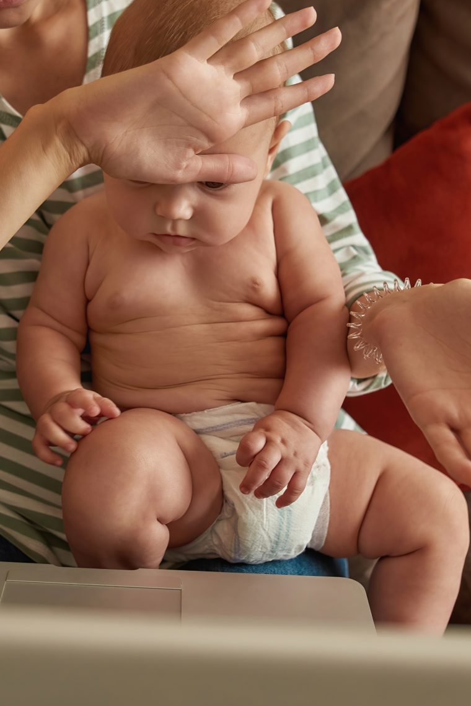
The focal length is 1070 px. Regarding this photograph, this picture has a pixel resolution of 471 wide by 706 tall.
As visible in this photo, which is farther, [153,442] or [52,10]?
[52,10]

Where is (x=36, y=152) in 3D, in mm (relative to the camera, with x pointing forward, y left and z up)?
(821, 156, 158)

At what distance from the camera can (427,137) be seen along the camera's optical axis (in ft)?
4.51

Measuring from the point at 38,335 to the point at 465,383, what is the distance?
394mm

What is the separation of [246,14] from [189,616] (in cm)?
43

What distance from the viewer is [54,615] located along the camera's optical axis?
1.58 ft

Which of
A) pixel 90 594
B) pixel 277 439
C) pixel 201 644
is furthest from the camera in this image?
pixel 277 439

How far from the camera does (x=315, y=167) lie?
1.16m

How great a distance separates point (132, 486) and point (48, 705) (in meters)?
0.37

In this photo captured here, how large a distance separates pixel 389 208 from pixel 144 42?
0.52 m

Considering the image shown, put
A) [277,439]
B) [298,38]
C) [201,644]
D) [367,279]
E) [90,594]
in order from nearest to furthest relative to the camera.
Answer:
[201,644], [90,594], [277,439], [367,279], [298,38]

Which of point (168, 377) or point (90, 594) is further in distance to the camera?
point (168, 377)

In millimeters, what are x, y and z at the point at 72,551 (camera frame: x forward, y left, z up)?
(937, 143, -173)

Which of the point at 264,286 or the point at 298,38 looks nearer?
the point at 264,286

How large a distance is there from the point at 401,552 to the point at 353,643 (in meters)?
0.51

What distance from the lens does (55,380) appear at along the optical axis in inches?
38.1

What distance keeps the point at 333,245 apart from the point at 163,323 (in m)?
0.23

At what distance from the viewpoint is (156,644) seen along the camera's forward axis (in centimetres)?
47

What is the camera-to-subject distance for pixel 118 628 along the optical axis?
471 millimetres

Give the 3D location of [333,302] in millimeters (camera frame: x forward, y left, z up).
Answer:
(1015, -90, 49)

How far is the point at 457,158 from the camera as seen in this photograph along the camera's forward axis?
1.35 meters

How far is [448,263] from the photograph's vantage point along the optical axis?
133 cm

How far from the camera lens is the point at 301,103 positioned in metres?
0.84
